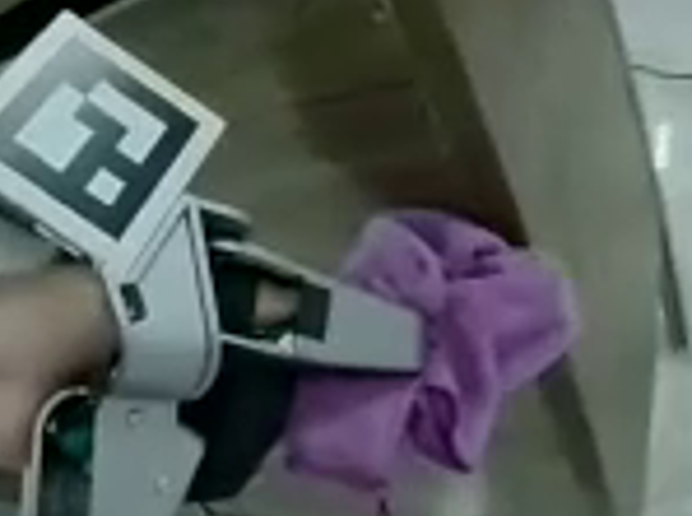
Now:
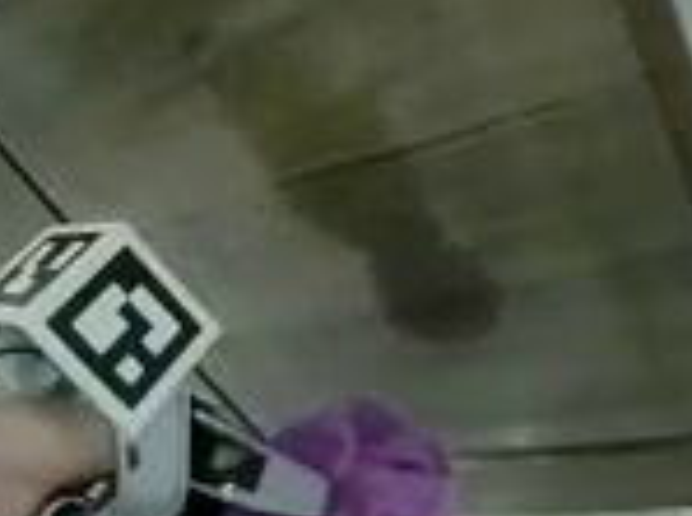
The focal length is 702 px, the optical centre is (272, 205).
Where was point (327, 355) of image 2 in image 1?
hidden
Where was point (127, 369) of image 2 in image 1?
moved
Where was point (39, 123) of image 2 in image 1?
hidden
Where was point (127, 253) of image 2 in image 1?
moved
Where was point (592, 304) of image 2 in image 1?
hidden
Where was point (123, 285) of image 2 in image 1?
moved
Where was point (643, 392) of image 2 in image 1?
out of view
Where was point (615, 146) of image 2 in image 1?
hidden
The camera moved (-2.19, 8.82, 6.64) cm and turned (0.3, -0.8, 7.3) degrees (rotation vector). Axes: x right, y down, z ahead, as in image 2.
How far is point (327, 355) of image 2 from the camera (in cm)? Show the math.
In image 1: hidden, so can't triangulate
Estimated depth ≈ 45.3 cm
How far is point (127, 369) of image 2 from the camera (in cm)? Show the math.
In image 1: it moved, so can't triangulate
Estimated depth ≈ 27.2 cm
